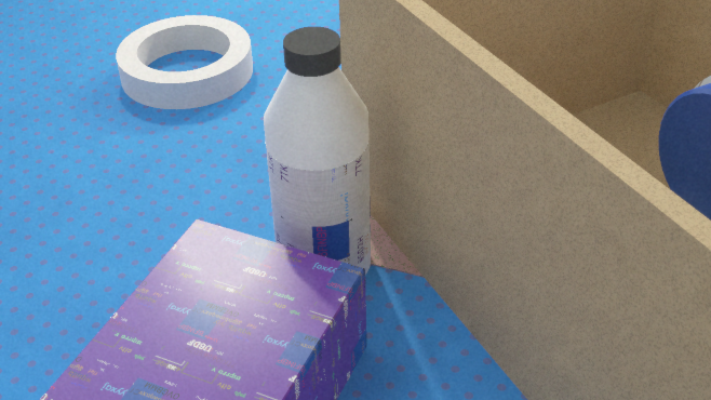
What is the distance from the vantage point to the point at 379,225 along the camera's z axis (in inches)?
23.54

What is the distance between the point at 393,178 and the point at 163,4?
1.299 feet

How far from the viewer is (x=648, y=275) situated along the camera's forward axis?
1.186 ft

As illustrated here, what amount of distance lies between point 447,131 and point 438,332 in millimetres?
124

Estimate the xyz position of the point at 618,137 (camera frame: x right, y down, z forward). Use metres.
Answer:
(0.188, -0.044, 0.662)

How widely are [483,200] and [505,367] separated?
9.9cm

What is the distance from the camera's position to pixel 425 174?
512 millimetres

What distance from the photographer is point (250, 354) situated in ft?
1.43

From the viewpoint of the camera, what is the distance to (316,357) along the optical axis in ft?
1.45

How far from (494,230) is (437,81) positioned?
80 mm

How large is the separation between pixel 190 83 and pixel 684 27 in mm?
361

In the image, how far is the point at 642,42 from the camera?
0.68 meters

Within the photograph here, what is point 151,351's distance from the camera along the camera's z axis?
438mm

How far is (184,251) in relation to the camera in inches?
19.37

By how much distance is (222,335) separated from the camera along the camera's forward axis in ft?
1.46

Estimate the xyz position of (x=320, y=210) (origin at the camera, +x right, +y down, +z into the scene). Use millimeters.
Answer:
(-20, 6, 509)

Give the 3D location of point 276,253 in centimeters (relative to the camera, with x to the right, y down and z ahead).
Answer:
(-4.2, 2.9, 48.9)
